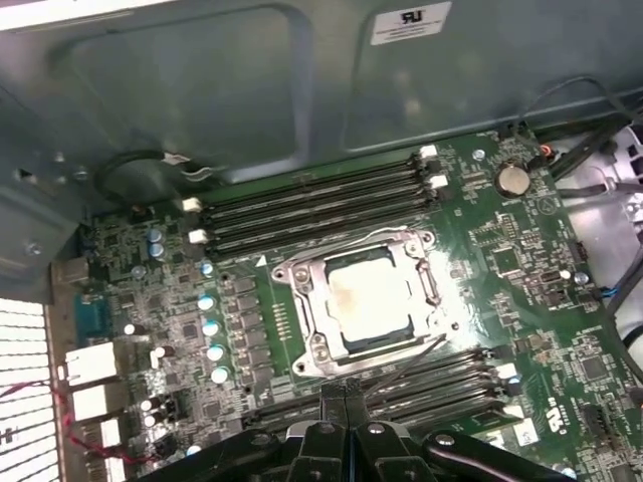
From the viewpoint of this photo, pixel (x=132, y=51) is 13.9 cm away.
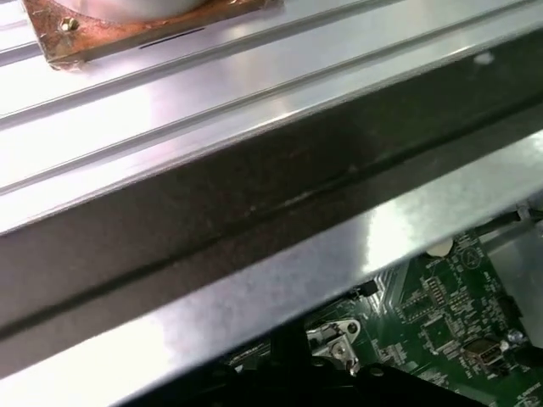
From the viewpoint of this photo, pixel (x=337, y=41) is 23.5 cm away.
